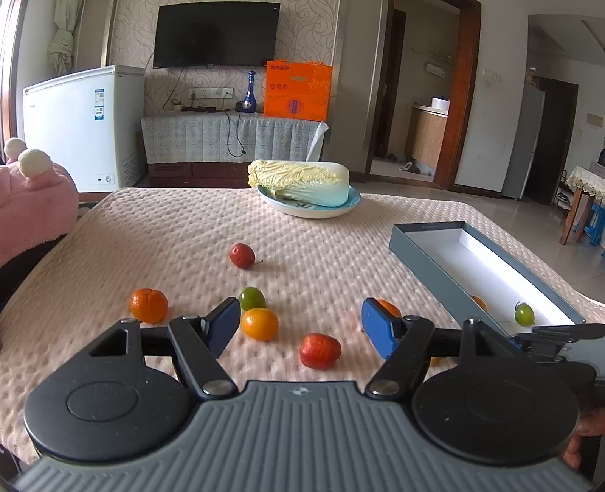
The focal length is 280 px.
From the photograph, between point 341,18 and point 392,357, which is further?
point 341,18

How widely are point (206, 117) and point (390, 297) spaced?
1.674 meters

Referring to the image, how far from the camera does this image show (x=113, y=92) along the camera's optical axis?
3.951ft

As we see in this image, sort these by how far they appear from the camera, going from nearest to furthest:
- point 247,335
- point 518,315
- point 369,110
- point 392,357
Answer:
point 392,357, point 247,335, point 518,315, point 369,110

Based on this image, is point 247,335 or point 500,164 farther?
point 500,164

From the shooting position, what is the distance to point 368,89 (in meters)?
2.009

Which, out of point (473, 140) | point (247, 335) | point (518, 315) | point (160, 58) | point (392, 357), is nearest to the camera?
point (392, 357)

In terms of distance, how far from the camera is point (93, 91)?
116.0cm

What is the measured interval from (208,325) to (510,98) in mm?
3432

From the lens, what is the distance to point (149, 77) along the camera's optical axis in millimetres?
1698

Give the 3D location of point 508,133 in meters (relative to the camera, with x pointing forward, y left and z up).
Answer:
(2.364, -2.305, 1.151)

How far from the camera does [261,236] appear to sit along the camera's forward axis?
1.416ft

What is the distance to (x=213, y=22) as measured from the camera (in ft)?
5.048

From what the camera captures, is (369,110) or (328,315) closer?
(328,315)

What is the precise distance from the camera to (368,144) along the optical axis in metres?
2.243

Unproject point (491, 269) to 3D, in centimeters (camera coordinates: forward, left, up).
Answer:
(40.3, -32.6, -5.6)

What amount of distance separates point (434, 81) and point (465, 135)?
54.31 inches

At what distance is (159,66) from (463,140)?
2.774 meters

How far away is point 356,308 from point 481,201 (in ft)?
9.539

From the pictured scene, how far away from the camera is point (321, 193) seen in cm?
51.6

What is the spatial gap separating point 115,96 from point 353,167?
1896mm

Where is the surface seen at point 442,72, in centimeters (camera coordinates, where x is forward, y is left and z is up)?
(305.5, -194.2, 227.7)

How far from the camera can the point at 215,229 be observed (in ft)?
1.424
